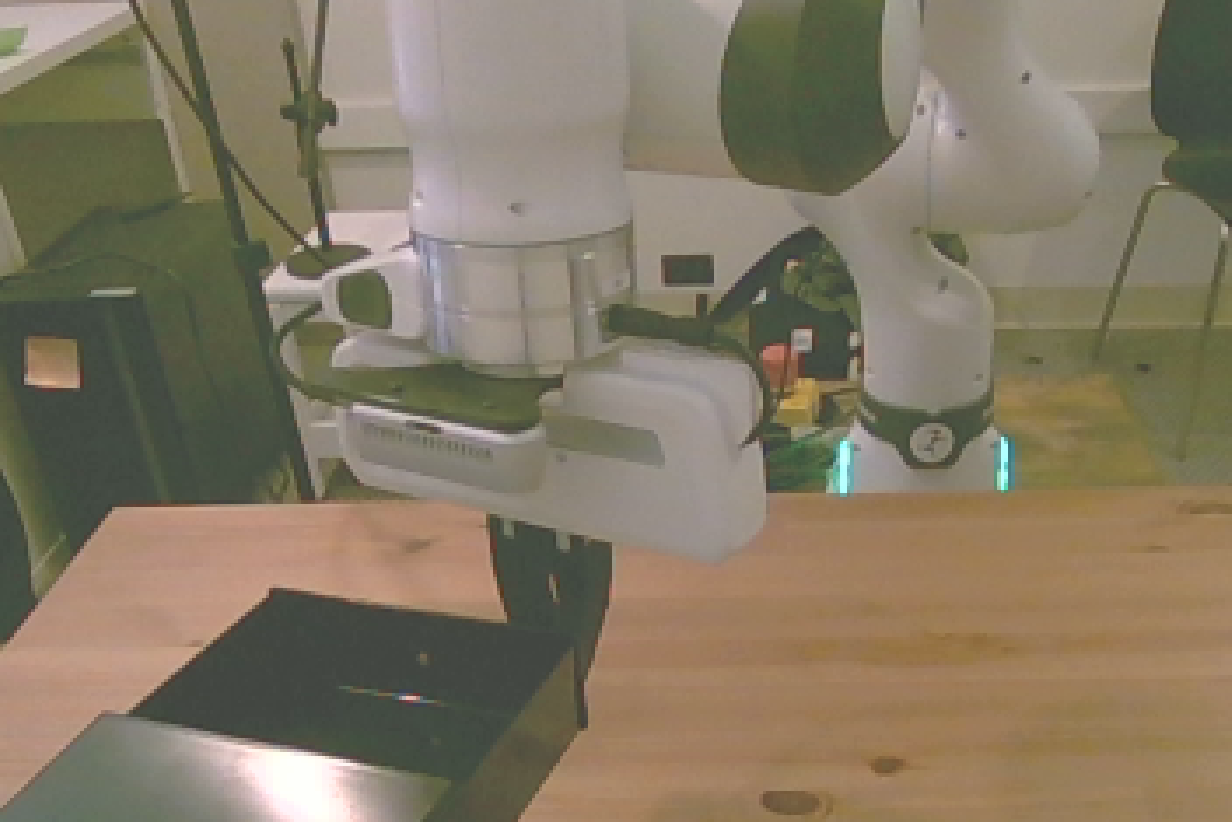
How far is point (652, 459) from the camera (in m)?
0.531
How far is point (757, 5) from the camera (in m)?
0.504
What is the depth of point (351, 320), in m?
0.555
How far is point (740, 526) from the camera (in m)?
0.530
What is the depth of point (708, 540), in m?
0.532
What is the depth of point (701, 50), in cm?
51.5
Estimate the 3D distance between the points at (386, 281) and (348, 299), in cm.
2.6
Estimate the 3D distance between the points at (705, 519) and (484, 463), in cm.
10.6
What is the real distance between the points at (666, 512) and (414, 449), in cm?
12.6
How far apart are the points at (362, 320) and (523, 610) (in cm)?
14.1
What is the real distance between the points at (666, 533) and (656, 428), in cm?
4.2
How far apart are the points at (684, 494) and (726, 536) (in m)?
0.023
